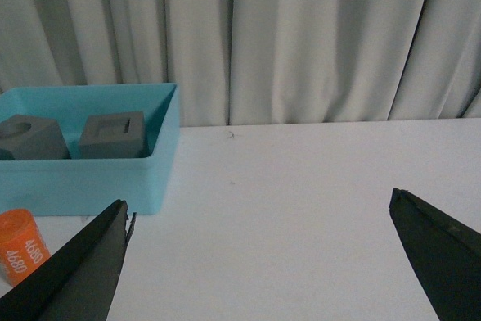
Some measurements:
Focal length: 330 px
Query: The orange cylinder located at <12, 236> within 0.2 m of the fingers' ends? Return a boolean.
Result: False
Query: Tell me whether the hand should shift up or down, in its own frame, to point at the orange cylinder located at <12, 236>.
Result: Down
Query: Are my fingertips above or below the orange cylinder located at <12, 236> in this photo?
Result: Above
